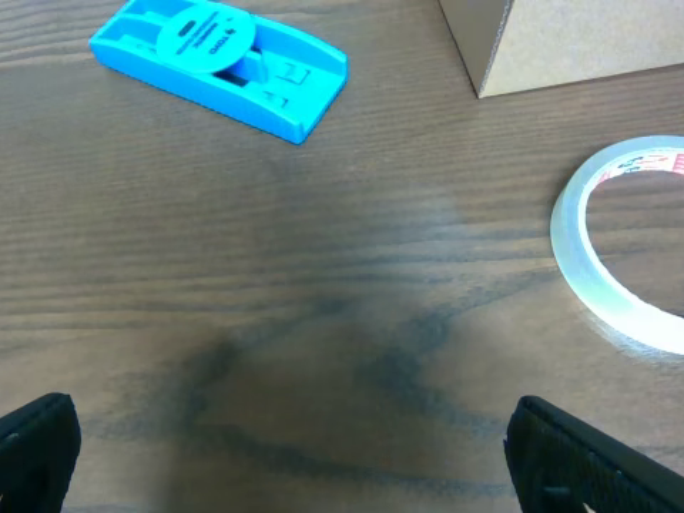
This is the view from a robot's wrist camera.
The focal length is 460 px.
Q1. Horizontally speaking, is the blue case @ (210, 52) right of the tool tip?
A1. Nope.

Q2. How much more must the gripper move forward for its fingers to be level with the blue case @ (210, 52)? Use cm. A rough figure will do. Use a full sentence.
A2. Depth-wise, along the approach, the blue case @ (210, 52) lies in front of the fingers by 19 cm.

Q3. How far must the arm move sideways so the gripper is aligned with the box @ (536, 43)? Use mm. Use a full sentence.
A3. The left-right offset of the box @ (536, 43) with respect to the end effector is 115 mm right.

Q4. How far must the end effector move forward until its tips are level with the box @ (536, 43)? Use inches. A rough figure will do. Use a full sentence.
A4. Looking down the gripper's axis, the fingertips are behind the box @ (536, 43) by 6 in.

